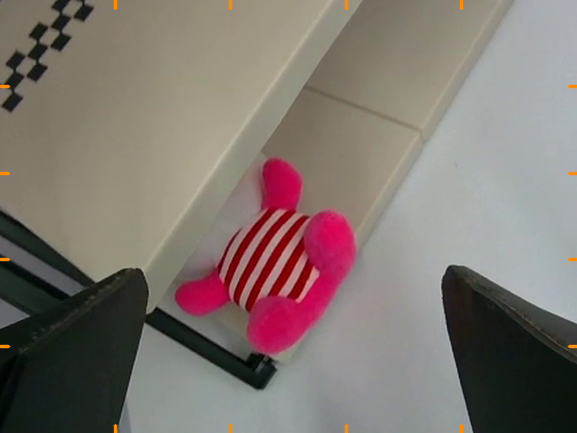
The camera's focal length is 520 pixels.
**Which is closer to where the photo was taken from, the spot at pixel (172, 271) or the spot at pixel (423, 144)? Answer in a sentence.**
Between the spot at pixel (172, 271) and the spot at pixel (423, 144), the one closer to the camera is the spot at pixel (172, 271).

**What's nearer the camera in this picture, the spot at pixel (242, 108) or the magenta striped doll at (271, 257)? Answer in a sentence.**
In this photo, of the spot at pixel (242, 108) and the magenta striped doll at (271, 257), the one closer to the camera is the spot at pixel (242, 108).

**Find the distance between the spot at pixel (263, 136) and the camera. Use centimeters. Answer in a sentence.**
The distance from the camera to the spot at pixel (263, 136) is 26.2 centimeters.

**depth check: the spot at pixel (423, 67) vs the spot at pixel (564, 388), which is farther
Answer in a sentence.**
For the spot at pixel (423, 67) versus the spot at pixel (564, 388), the deeper object is the spot at pixel (423, 67).

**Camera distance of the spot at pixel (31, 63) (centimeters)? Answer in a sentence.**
In this image, the depth of the spot at pixel (31, 63) is roughly 32.9 centimeters.

